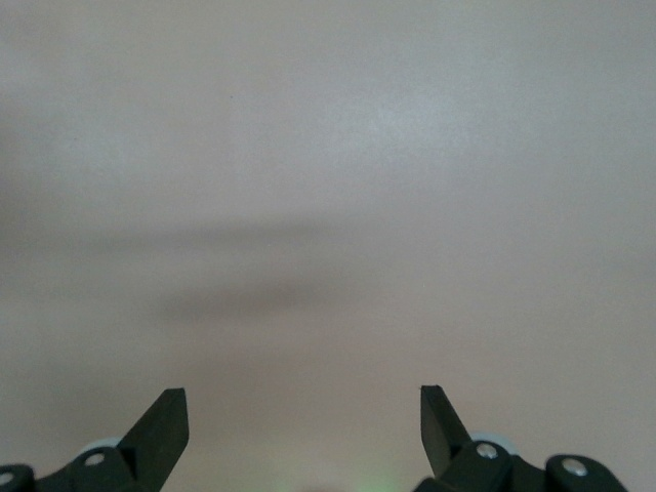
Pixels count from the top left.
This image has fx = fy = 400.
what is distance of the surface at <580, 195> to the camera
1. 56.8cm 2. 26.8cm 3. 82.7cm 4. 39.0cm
1. 56.8cm
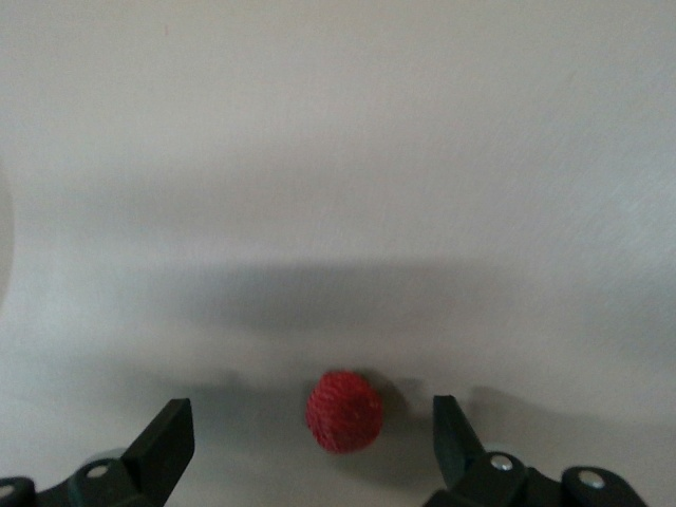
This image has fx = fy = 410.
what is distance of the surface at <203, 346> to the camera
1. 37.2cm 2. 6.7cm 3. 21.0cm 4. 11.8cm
3. 21.0cm
